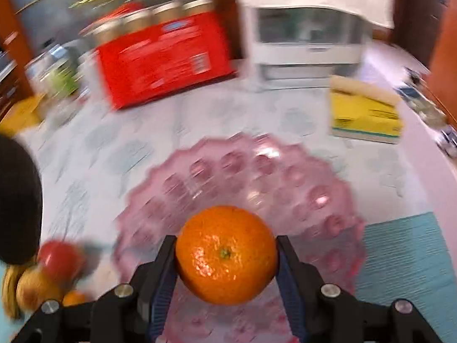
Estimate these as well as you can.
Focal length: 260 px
[request] If an ultrasonic sensor beside the lens pinged both, which echo would return first: the orange at [226, 248] or the red apple at [61, 259]?
[reply] the orange
[request] If I tell a helper to swap the orange at [226, 248] with the red apple at [61, 259], in which direction would they carry the red apple at [61, 259] across the image, left or right?
[reply] right
[request] From the camera's view, which of the two is not the leftmost: the red apple at [61, 259] or the orange at [226, 248]?
[reply] the orange
